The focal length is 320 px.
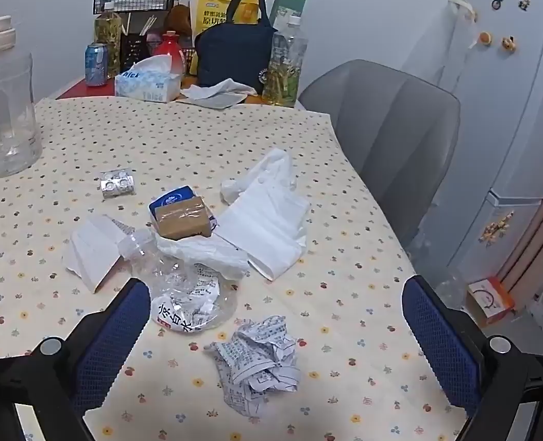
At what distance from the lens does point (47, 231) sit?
288mm

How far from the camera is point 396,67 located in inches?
44.95

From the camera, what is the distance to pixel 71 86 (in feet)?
2.279

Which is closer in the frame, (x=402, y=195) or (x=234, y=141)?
(x=234, y=141)

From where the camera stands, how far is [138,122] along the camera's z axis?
547 mm

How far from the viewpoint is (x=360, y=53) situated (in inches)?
42.83

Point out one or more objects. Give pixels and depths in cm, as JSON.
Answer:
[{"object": "crumpled printed paper ball", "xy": [259, 364], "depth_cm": 17.7}]

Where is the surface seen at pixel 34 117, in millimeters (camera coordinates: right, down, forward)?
(-365, -148, 365)

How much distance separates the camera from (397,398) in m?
0.217

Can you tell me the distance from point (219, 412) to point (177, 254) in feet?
0.415

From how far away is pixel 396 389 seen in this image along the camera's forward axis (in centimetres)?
22.4

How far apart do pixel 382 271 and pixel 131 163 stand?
1.209 feet

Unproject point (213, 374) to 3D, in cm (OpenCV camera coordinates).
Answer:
(-4.4, 11.8, 21.8)

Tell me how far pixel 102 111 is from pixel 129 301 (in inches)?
24.30

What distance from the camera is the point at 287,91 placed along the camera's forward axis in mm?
733

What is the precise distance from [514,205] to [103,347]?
137.1 centimetres

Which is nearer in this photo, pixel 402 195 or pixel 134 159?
pixel 134 159

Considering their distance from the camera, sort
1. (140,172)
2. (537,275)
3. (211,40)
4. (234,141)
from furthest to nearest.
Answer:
(537,275)
(211,40)
(234,141)
(140,172)
